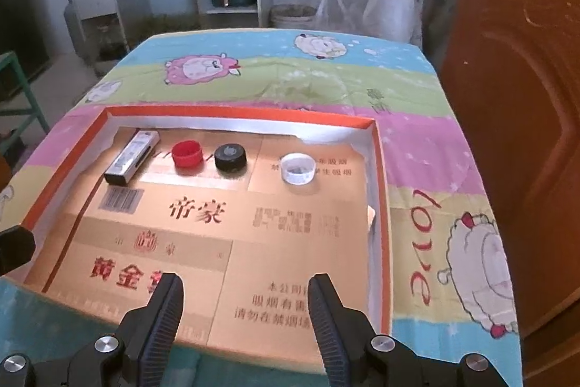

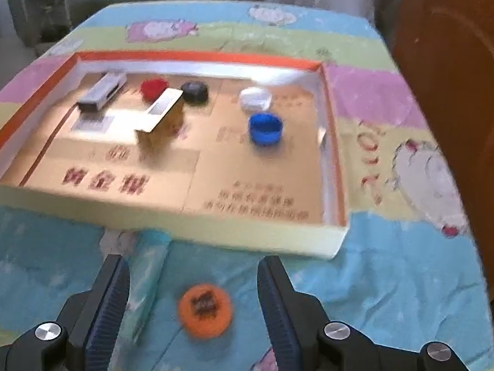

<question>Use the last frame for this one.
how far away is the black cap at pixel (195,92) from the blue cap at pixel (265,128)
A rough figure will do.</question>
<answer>I get 9 centimeters.</answer>
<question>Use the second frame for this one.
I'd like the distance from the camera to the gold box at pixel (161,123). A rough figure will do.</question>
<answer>About 31 centimeters from the camera.</answer>
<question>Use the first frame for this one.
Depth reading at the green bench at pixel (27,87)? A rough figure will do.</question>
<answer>It's about 132 centimeters away.</answer>
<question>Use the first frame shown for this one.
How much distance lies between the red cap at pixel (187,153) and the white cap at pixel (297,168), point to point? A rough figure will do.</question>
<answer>Around 11 centimeters, point to point.</answer>
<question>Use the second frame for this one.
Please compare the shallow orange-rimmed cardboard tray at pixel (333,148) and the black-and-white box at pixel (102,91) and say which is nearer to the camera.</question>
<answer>The nearer one is the shallow orange-rimmed cardboard tray.</answer>
